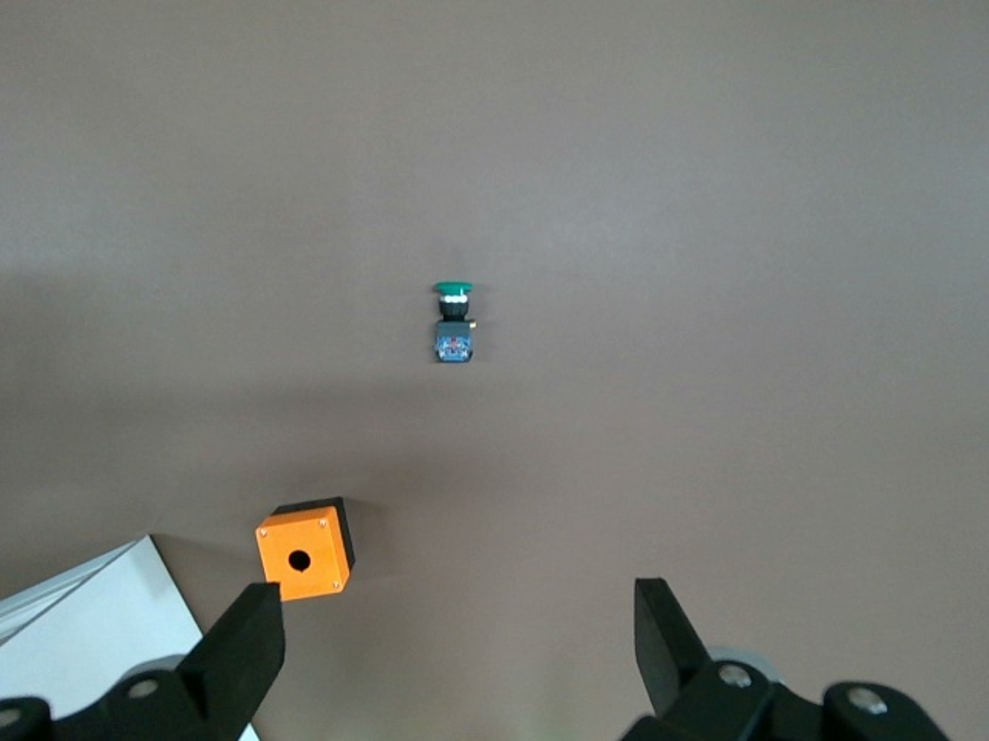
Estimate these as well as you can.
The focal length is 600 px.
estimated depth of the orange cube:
58.4 centimetres
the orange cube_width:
8.4 centimetres
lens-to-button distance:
58.6 centimetres
